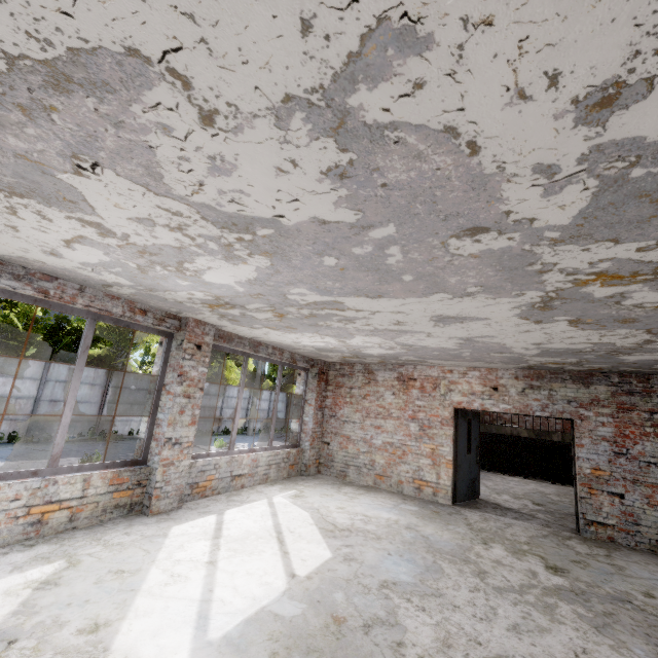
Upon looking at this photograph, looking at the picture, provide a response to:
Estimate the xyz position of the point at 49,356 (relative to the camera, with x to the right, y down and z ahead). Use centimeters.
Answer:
(-1574, 154, 1855)

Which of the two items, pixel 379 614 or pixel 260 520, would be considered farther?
pixel 260 520

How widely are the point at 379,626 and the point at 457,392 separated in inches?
229

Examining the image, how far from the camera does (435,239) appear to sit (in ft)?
7.66

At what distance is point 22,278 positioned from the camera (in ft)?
13.0

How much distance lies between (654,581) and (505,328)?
4318 mm

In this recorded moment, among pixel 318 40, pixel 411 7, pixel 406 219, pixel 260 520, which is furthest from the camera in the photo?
pixel 260 520

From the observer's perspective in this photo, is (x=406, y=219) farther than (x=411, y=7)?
Yes

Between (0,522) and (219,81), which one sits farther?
(0,522)

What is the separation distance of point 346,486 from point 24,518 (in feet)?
20.2

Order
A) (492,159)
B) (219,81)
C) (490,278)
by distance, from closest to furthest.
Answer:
(219,81) < (492,159) < (490,278)

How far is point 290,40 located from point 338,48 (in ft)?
0.56

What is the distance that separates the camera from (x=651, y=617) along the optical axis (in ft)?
12.4

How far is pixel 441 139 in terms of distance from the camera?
4.87 feet

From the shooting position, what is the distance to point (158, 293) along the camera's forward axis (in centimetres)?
451

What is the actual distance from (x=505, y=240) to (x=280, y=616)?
3800 millimetres

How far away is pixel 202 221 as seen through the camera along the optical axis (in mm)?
2443

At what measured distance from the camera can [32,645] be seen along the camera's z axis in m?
2.47

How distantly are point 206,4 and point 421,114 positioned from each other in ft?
2.80

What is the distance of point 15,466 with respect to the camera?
1112cm

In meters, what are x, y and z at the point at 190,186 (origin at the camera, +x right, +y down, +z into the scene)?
(-0.85, -0.88, 2.03)

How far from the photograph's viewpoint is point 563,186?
66.7 inches

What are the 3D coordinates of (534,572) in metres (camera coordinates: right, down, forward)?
(2.87, 3.40, 4.60)
